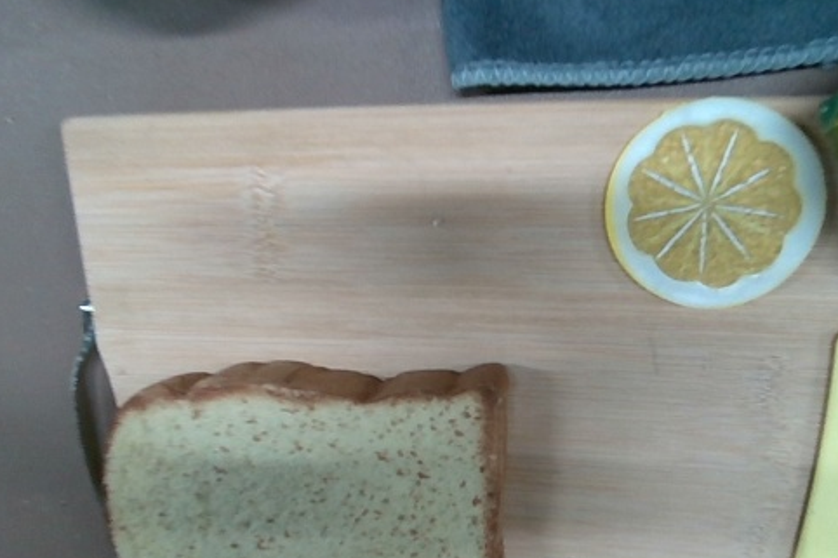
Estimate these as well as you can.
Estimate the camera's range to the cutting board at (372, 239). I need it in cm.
21.3 cm
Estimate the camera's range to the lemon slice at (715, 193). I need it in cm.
18.7 cm
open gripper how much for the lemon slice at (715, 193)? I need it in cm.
5.8 cm
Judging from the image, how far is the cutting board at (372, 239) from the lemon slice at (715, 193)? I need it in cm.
10.2 cm
